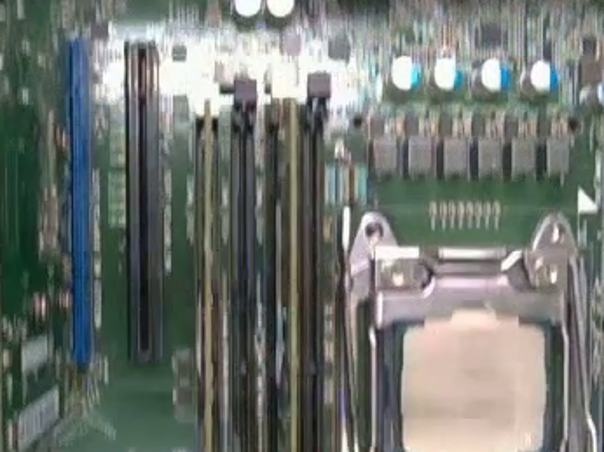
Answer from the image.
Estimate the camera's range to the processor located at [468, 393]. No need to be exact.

~20 centimeters

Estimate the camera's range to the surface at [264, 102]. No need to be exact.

~21 centimeters

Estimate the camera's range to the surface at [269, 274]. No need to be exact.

~20 centimeters

